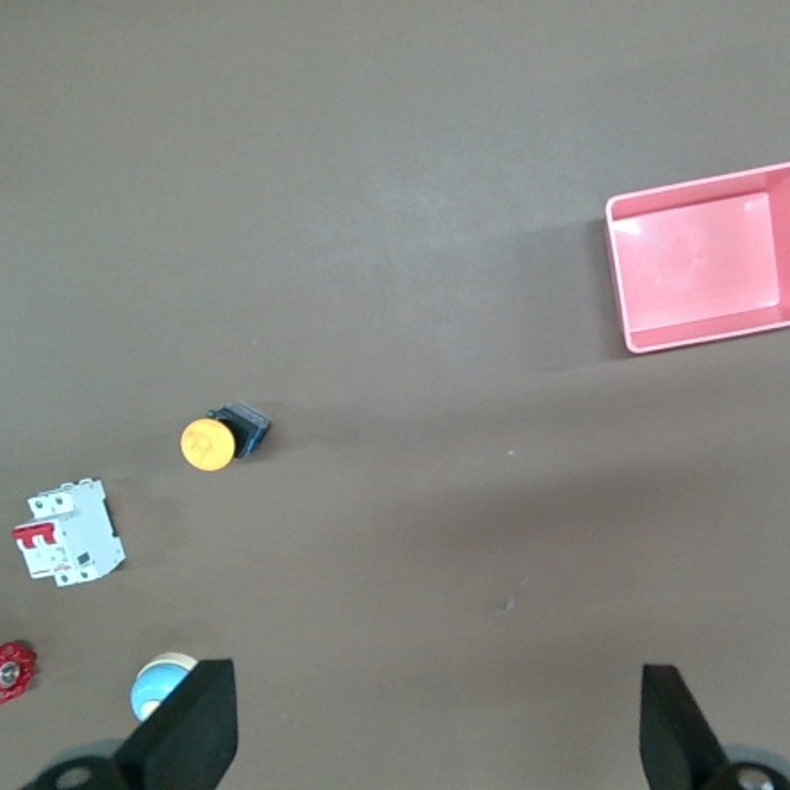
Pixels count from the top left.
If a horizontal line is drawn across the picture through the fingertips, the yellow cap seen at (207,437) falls above it.
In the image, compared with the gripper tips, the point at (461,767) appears lower.
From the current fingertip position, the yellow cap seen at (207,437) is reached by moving 19.2 centimetres left, 1.5 centimetres up and 34.3 centimetres forward.
